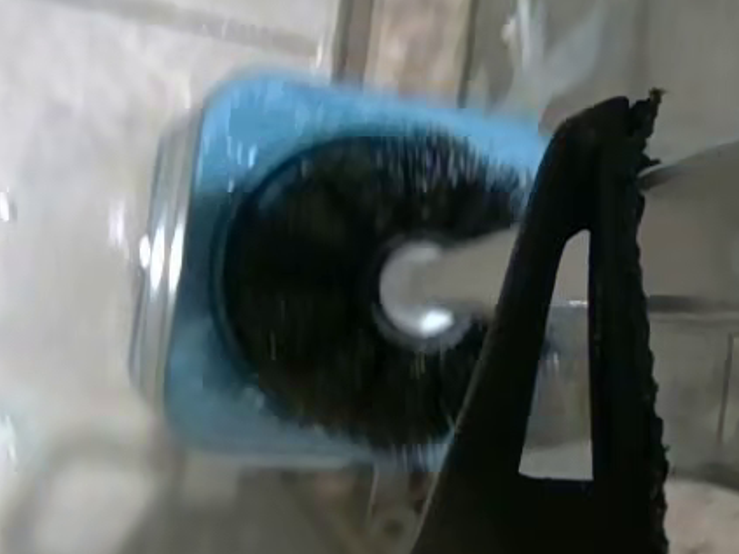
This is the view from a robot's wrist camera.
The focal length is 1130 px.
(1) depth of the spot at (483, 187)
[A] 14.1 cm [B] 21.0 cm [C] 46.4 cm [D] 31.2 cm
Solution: D
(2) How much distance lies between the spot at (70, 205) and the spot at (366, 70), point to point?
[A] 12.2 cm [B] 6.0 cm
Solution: A
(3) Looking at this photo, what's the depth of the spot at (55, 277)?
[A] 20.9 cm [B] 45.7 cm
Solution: B
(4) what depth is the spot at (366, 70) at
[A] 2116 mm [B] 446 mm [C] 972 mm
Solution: B
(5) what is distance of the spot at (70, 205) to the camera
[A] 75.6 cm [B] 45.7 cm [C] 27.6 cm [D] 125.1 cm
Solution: B
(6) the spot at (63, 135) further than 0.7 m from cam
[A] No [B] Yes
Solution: A
